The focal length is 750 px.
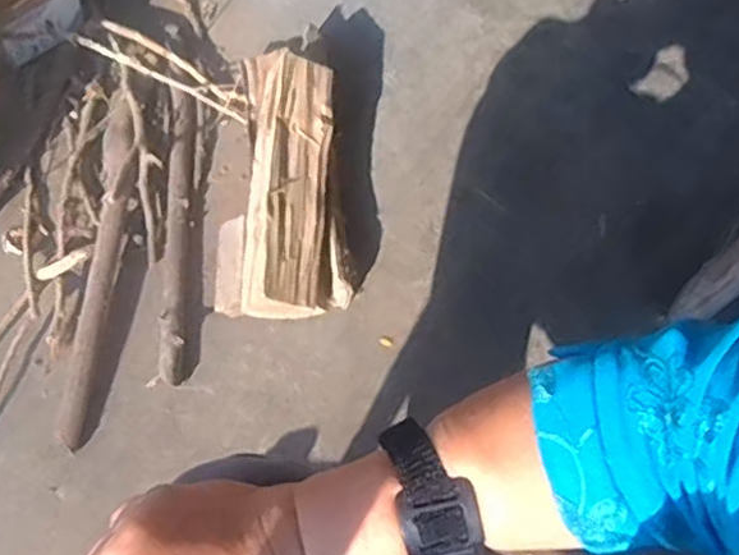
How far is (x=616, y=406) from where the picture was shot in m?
0.327

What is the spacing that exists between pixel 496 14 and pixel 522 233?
16.36 inches

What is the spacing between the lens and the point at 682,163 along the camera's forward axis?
3.569 feet

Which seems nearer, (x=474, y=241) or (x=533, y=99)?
(x=474, y=241)

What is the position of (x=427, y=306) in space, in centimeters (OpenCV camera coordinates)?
(7.2, 3.6, 93.5)

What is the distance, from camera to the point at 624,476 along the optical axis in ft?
1.067

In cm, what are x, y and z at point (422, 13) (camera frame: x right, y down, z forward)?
(8.3, -41.9, 119.7)

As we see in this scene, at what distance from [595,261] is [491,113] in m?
0.269

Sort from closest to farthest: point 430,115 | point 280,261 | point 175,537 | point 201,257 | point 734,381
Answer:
point 734,381, point 175,537, point 280,261, point 201,257, point 430,115

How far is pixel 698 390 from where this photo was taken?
30.7cm

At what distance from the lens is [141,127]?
3.223ft

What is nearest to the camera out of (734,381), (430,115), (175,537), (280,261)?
(734,381)

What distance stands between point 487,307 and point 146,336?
1.375ft

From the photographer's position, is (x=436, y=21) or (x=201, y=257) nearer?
(x=201, y=257)

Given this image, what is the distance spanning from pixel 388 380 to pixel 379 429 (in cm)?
6.0

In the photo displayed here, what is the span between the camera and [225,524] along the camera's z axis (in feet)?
1.114

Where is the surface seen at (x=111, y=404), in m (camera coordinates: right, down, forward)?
(-0.293, 0.145, 0.835)

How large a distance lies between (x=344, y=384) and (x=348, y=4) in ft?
2.122

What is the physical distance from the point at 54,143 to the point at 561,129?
2.358 ft

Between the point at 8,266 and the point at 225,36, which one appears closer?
the point at 8,266

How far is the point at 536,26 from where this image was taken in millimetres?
1191

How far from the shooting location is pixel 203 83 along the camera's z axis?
1.060 metres

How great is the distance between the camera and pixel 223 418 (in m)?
0.838
